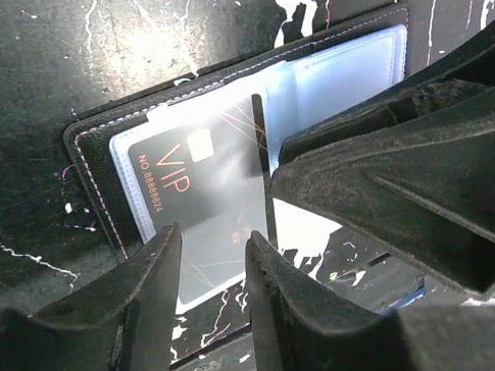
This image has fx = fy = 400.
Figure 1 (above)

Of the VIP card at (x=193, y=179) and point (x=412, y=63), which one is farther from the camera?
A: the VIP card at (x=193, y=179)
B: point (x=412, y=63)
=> B
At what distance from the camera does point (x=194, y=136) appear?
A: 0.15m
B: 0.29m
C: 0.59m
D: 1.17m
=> A
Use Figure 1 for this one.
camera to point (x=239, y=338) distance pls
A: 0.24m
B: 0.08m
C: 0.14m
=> A
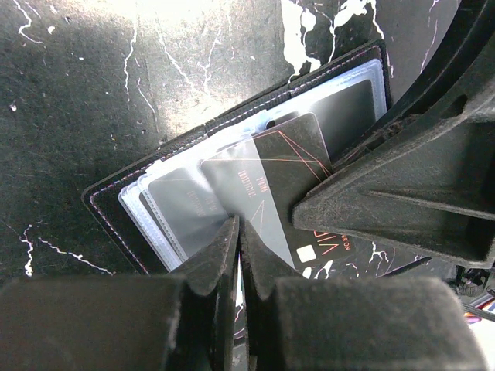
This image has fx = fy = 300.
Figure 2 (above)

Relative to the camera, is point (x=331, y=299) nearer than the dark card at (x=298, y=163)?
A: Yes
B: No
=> A
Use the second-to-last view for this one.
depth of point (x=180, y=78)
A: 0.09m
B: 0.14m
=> B
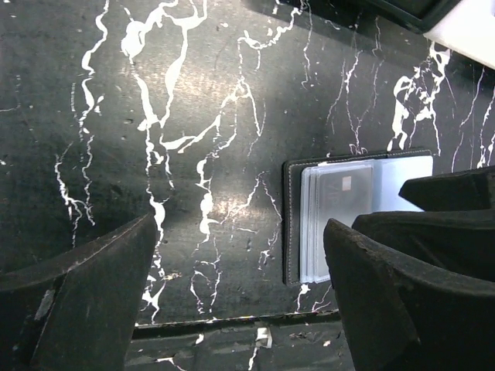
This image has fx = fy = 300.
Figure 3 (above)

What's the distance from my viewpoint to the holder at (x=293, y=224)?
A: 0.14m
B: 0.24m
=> B
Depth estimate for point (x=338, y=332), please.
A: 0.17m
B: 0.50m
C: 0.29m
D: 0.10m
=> C
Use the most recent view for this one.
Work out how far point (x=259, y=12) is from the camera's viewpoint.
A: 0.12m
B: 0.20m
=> B
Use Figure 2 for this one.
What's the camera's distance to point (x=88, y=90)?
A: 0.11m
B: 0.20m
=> A
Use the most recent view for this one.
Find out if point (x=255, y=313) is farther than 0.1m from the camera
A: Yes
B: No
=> A
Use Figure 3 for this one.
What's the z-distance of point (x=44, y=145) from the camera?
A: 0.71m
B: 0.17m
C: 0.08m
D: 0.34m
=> B
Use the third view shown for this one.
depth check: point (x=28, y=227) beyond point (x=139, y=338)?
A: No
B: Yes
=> A
